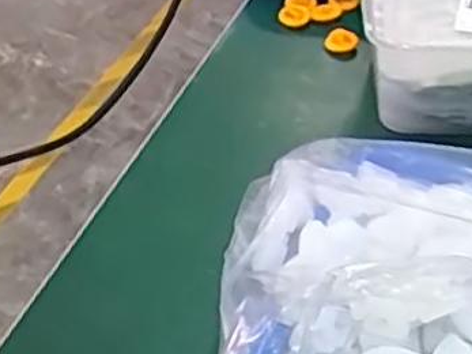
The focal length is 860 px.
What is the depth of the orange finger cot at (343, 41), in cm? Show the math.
Edges: (323, 41), (359, 41)
Real size ≈ 2.2 cm
Size in the image = 359 - 323 = 36 px
Distance from the camera = focal length * real size / size in the image = 860 * 2.2 / 36 = 52.6 cm
